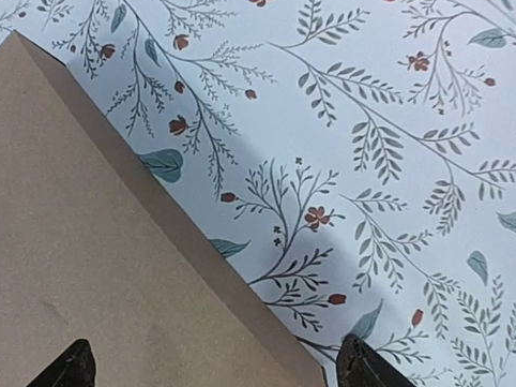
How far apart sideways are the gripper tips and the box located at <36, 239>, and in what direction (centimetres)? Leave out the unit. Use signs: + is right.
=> -8.5
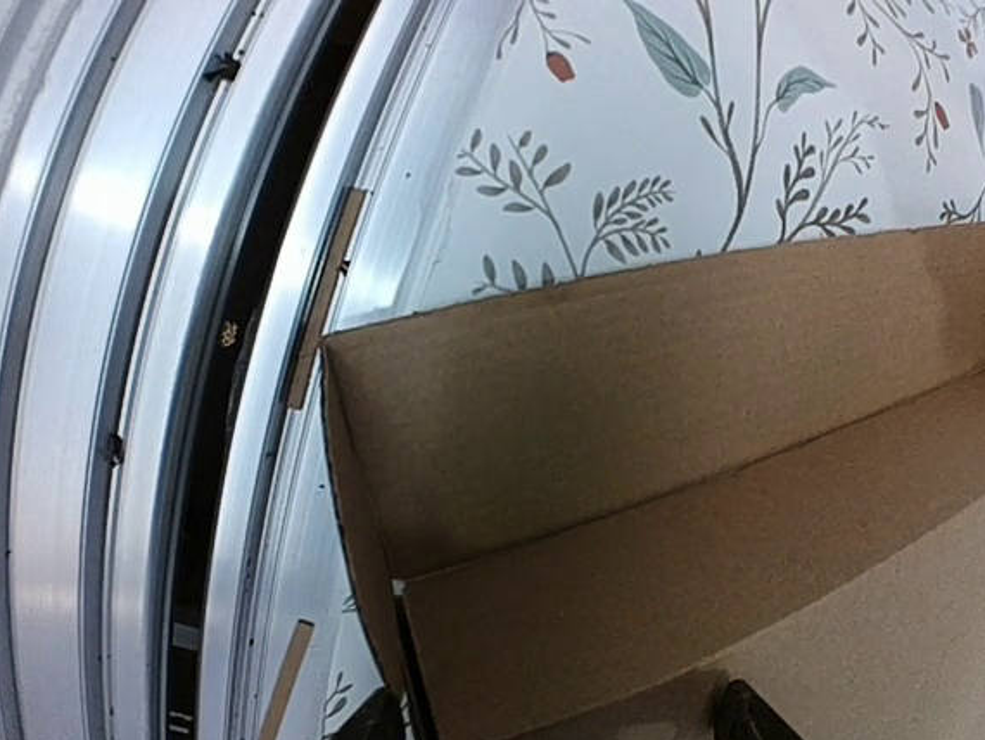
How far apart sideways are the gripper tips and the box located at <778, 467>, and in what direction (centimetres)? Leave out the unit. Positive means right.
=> +5.7
